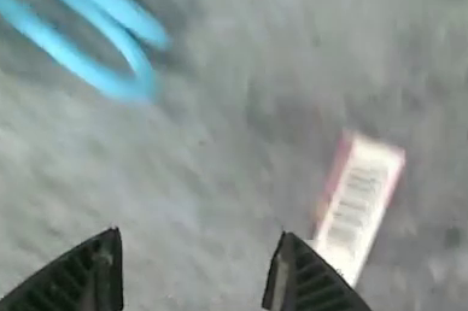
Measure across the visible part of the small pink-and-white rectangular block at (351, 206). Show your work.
Actual size ≈ 2.0 cm
Opposite edges: (322, 195), (381, 219)
Size in pixels = √((381 − 322)² + (219 − 195)²) = 64 px
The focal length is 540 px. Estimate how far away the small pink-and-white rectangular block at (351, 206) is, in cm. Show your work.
Depth = focal length × actual size ÷ size in pixels = 540 × 2.0 ÷ 64 = 16.9 cm
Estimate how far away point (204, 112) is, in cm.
17.0
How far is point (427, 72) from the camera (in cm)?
16.8
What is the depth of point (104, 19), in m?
0.16
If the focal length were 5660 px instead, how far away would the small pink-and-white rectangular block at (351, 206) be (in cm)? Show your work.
Depth = focal length × actual size ÷ size in pixels = 5660 × 2.0 ÷ 64 = 176.9 cm
